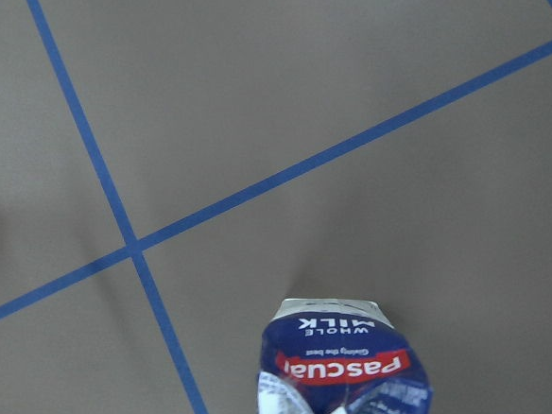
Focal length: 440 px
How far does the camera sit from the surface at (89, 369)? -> 35.5 centimetres
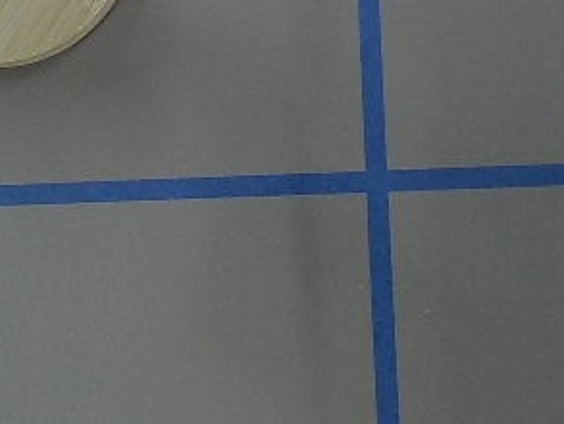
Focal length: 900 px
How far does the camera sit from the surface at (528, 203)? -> 40.9 centimetres
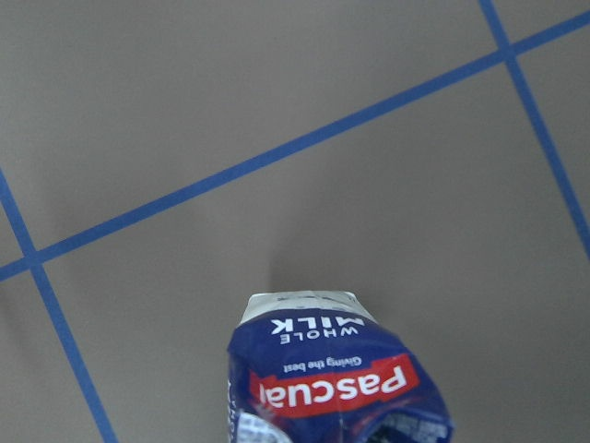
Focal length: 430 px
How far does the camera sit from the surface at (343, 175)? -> 33.2 centimetres
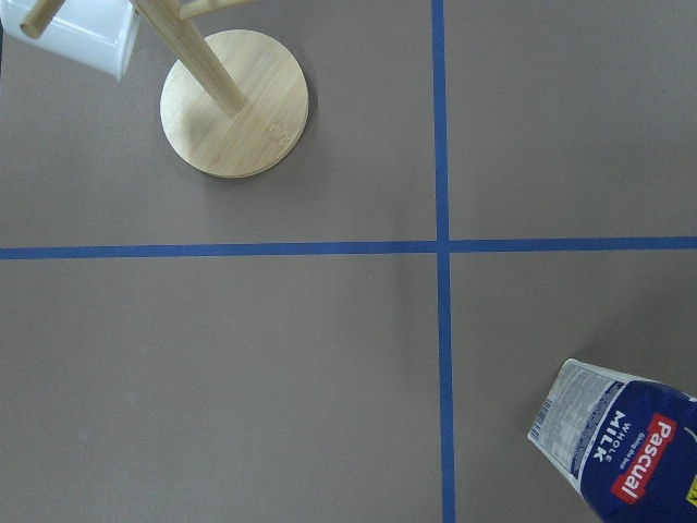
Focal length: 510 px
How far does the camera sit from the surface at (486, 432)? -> 39.5 centimetres
